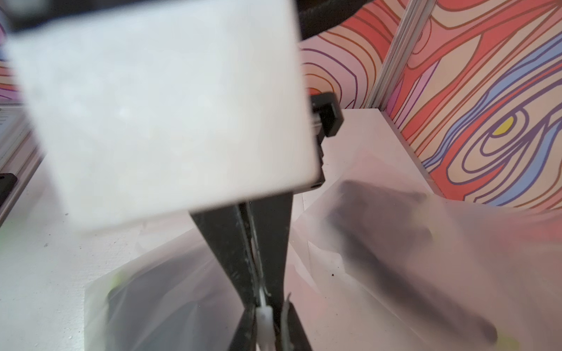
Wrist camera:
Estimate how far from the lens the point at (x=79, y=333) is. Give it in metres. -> 0.255 metres
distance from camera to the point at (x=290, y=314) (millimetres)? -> 85 millimetres
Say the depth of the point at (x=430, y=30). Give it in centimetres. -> 49.9 centimetres
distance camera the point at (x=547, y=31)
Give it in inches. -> 12.9 inches
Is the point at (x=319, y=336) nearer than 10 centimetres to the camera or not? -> no
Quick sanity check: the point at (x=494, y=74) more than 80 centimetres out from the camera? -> no
